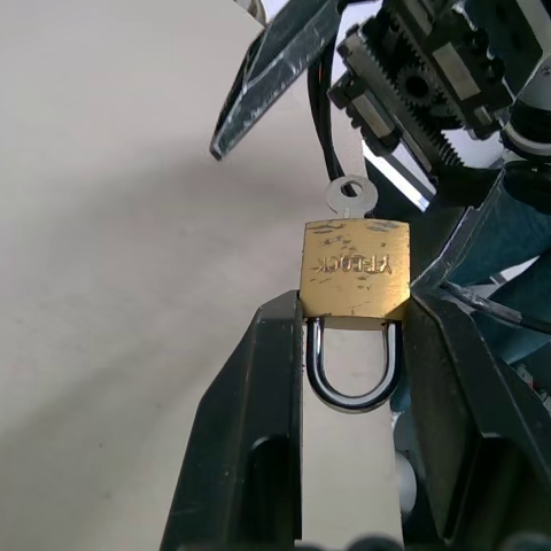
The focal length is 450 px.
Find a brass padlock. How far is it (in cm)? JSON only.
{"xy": [355, 265], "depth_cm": 9.7}
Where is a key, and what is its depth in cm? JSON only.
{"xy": [348, 194], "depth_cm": 11.5}
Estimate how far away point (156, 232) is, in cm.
21.2
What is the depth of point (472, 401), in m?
0.063
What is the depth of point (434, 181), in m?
0.164
